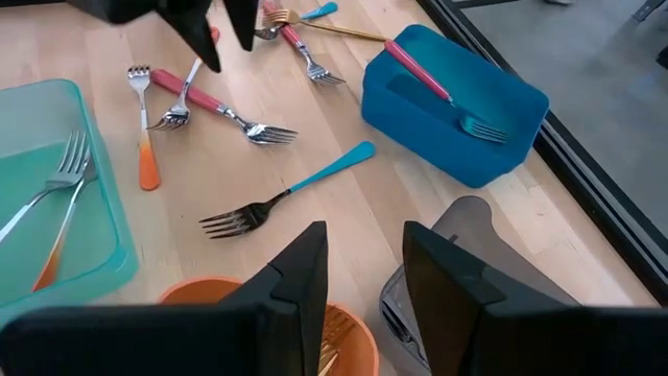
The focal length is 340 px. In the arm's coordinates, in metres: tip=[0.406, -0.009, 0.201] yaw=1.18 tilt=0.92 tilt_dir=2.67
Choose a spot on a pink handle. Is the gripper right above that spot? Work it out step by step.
Pink handle: pixel (392, 47)
Spot straight below the gripper: (319, 337)
Gap right in the image ≈ 0.070 m
Gap up in the image ≈ 0.285 m
Image right, in the arm's axes = (cos(yaw), sin(yaw)) = (cos(1.18), sin(1.18)) = (0.381, 0.925)
Image up, in the arm's axes = (-sin(yaw), cos(yaw)) = (-0.925, 0.381)
Move = gap right × image right + gap up × image up = 0.070 × (0.381, 0.925) + 0.285 × (-0.925, 0.381) = (-0.237, 0.173) m
Target = tip + move = (0.406, -0.009) + (-0.237, 0.173) = (0.169, 0.164) m
Distance to move = √((-0.237)² + 0.173²) = 0.293 m
Lined up (within 0.02 m)? 0.293 ≥ 0.02, so no
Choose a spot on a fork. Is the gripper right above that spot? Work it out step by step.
Fork: pixel (228, 225)
Spot straight below the gripper: (319, 337)
Gap right in the image ≈ -0.088 m
Gap up in the image ≈ 0.096 m
Image right, in the arm's axes = (cos(yaw), sin(yaw)) = (cos(1.18), sin(1.18)) = (0.381, 0.925)
Image up, in the arm's axes = (-sin(yaw), cos(yaw)) = (-0.925, 0.381)
Move = gap right × image right + gap up × image up = -0.088 × (0.381, 0.925) + 0.096 × (-0.925, 0.381) = (-0.122, -0.045) m
Target = tip + move = (0.406, -0.009) + (-0.122, -0.045) = (0.284, -0.054) m
Distance to move = √((-0.122)² + (-0.045)²) = 0.130 m
Lined up (within 0.02 m)? 0.130 ≥ 0.02, so no
